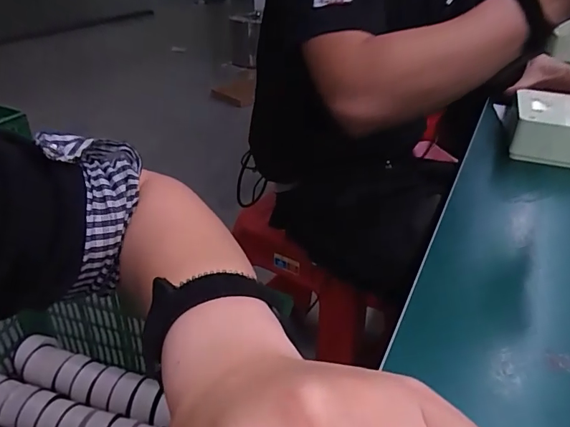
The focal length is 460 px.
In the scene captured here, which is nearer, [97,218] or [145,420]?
[97,218]

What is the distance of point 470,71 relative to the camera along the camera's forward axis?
484 mm

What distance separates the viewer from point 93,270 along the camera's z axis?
10.61 inches

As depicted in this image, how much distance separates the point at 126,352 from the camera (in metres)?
1.114

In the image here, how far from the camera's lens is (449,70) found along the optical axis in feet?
1.566

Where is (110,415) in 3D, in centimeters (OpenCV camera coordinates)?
(-35.6, 41.1, 94.9)

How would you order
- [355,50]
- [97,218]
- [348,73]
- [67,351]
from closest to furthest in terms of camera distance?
1. [97,218]
2. [355,50]
3. [348,73]
4. [67,351]

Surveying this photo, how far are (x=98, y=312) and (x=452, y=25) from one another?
93.1cm

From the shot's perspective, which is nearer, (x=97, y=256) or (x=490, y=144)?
(x=97, y=256)

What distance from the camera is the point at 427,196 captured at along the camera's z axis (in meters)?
0.717

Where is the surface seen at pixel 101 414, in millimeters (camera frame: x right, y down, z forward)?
(-372, 409, 948)

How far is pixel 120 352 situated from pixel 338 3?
0.942m

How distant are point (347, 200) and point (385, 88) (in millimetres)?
315

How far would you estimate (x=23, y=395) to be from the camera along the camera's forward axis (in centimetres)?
97.5

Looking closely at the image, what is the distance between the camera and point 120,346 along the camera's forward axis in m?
1.107

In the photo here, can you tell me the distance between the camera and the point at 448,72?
0.479 m

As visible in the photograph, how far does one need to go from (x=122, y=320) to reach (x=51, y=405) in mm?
209

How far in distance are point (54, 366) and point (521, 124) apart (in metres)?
1.055

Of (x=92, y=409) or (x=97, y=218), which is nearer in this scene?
(x=97, y=218)

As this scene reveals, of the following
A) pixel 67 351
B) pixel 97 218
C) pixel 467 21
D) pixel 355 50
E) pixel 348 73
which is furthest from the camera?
pixel 67 351

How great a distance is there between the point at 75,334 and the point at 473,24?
1.066 meters

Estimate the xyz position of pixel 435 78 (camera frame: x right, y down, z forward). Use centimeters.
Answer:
(15.9, -14.2, 48.0)

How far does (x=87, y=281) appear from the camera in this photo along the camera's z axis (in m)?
0.274
